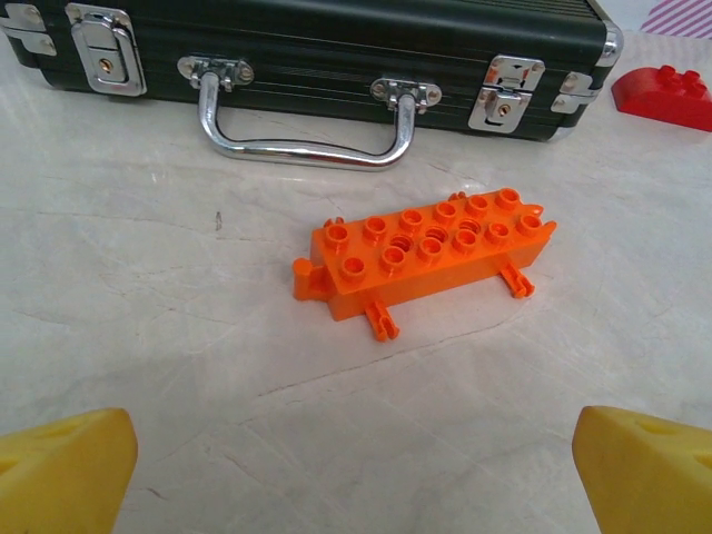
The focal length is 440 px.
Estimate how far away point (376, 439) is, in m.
0.143
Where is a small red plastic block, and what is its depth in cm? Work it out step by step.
Location: (663, 95)
Endpoints: (659, 119), (671, 67)
Apparent span = √((671 − 659)² + (119 − 67)²) = 53 px
Actual span ≈ 3.3 cm
Distance = focal length × actual span ÷ apparent span = 440 × 3.3 ÷ 53 = 27.4 cm
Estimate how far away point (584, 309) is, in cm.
18.6
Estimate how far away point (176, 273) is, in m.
0.172
